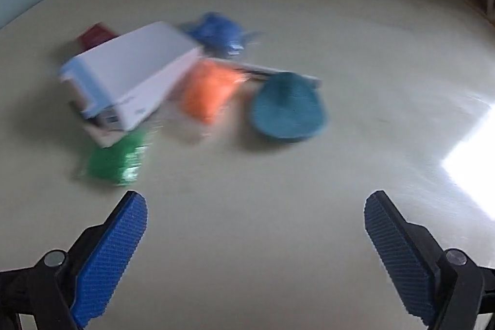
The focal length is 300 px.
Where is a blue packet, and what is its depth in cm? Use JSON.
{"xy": [218, 33], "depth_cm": 29.1}
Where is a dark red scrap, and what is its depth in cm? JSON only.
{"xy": [94, 35], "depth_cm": 26.7}
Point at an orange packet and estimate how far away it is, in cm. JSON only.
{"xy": [209, 91], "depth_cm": 25.4}
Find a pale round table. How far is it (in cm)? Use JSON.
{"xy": [303, 303], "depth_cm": 18.9}
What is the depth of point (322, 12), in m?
0.357
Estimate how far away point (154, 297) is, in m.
0.180
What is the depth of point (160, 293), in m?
0.183
